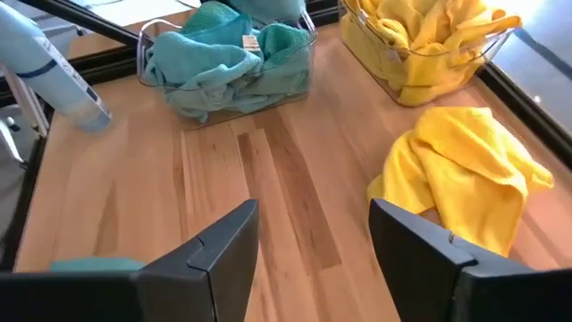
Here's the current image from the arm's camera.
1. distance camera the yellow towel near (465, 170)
Relative to the camera, the yellow towel near (465, 170) sits at a depth of 0.362 m.
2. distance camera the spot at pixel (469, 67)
Relative to the camera, the spot at pixel (469, 67) sits at a depth of 0.413 m.
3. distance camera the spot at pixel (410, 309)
Relative to the camera, the spot at pixel (410, 309) sits at a depth of 0.078 m.
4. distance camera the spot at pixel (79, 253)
Relative to the camera, the spot at pixel (79, 253) sits at a depth of 0.372 m.
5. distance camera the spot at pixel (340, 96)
Relative to the camera, the spot at pixel (340, 96) sits at a depth of 0.481 m.
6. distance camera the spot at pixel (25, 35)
Relative to the camera, the spot at pixel (25, 35) sits at a depth of 0.353 m.
